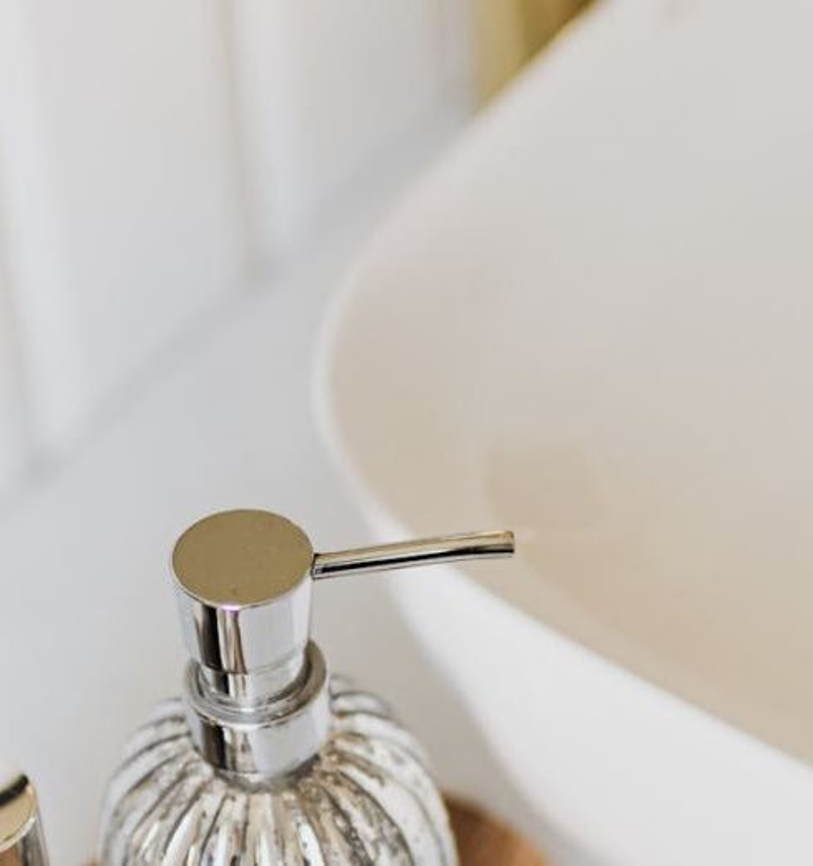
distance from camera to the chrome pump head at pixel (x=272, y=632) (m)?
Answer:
0.605 metres
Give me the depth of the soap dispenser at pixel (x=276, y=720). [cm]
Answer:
62.6 centimetres
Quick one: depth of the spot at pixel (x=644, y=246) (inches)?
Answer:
33.7 inches
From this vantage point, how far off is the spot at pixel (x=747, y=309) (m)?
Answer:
0.842 metres
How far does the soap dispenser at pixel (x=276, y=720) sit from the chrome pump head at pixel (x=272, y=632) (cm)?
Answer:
3.0 centimetres
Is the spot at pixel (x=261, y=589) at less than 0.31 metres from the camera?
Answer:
no
